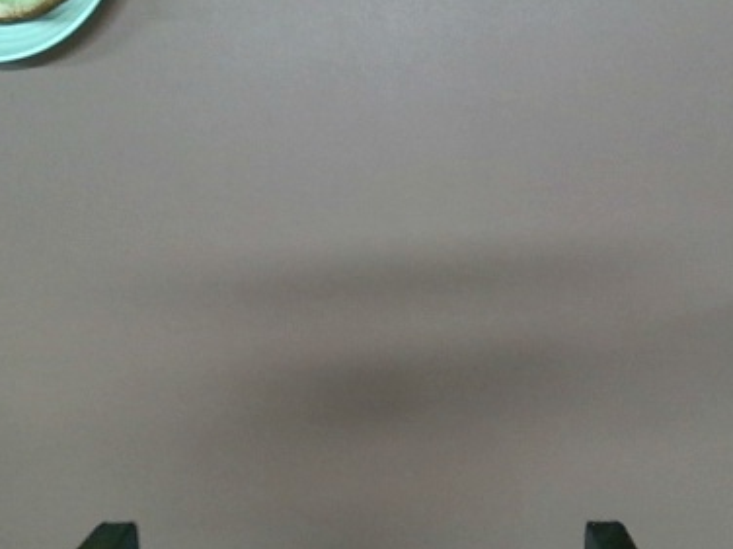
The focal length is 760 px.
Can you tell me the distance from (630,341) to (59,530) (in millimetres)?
473

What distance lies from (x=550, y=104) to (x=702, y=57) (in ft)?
0.361

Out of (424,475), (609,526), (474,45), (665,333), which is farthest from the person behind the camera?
(424,475)

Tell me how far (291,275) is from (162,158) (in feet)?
0.406

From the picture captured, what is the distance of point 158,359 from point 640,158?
38.5 cm

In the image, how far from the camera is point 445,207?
0.542 m

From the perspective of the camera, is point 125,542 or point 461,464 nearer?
point 125,542

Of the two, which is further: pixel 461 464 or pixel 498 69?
pixel 461 464

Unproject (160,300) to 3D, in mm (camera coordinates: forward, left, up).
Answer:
(571, 152, -19)

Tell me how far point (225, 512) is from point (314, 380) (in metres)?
0.134

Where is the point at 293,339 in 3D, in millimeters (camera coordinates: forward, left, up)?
(572, 54, -49)

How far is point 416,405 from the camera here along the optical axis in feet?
1.898

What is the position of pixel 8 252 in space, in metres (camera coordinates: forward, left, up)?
(0.569, 0.262, 0.017)

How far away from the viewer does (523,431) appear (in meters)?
0.578

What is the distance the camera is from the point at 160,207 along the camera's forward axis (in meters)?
0.555

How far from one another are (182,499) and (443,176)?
0.326 meters

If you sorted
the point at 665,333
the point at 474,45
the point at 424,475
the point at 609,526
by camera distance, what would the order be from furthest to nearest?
the point at 424,475 → the point at 665,333 → the point at 474,45 → the point at 609,526

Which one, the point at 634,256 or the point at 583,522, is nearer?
the point at 634,256

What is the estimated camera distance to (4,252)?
569 mm

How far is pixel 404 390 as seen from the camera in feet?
1.891

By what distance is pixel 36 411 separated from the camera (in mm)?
597

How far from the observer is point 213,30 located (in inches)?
20.61

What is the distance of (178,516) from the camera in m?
0.611
